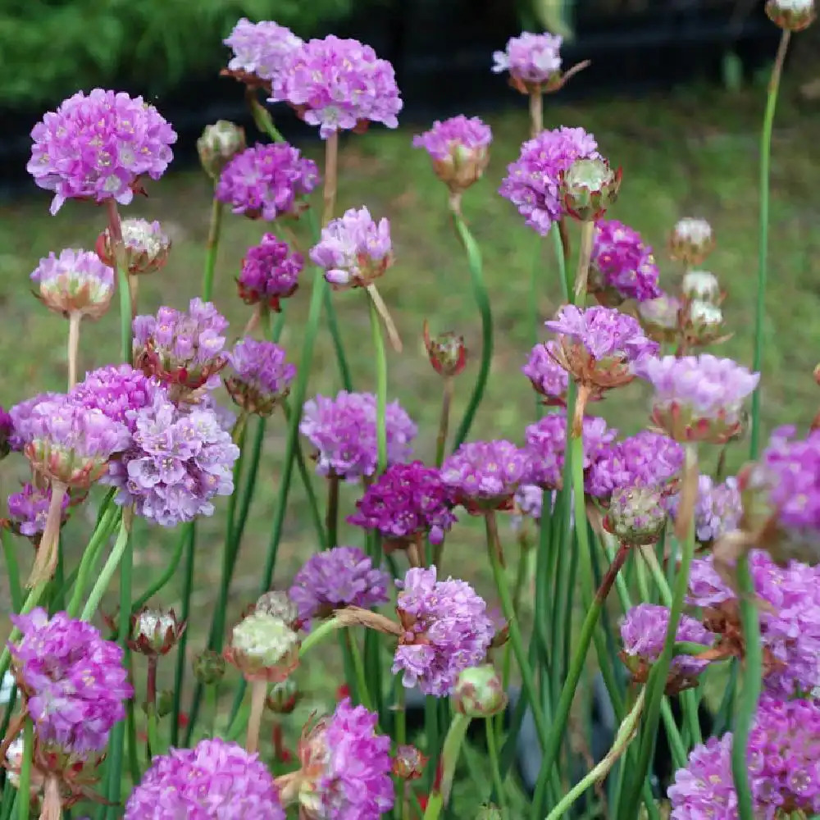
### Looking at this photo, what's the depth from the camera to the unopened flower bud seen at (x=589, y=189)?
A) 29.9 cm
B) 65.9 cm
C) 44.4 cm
A)

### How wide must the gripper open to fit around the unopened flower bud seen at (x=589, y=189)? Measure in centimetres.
0.9 cm

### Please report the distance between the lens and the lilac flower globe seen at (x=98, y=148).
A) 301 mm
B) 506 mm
A)

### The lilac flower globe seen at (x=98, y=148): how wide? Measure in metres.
0.026 m

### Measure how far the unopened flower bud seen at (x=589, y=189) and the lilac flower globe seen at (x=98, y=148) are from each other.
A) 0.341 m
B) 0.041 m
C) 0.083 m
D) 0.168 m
C)

